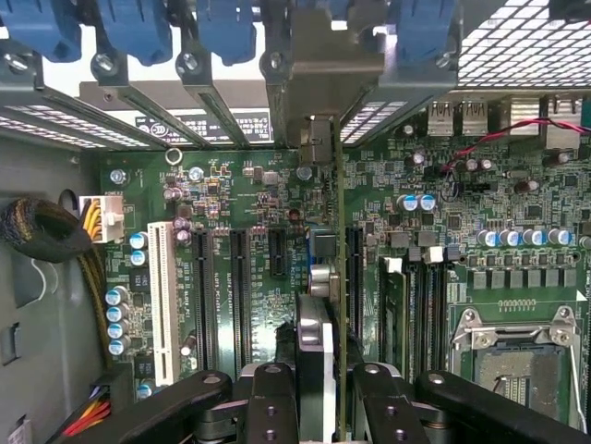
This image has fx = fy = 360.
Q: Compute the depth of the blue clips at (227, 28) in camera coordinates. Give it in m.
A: Somewhere near 0.076 m.
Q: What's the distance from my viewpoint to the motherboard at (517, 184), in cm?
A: I'd estimate 19.9 cm.
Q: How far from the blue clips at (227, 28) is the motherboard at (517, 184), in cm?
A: About 18.5 cm.
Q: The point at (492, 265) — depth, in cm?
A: Close to 20.4 cm.
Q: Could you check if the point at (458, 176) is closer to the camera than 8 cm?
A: No.
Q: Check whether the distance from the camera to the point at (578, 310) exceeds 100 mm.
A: Yes.
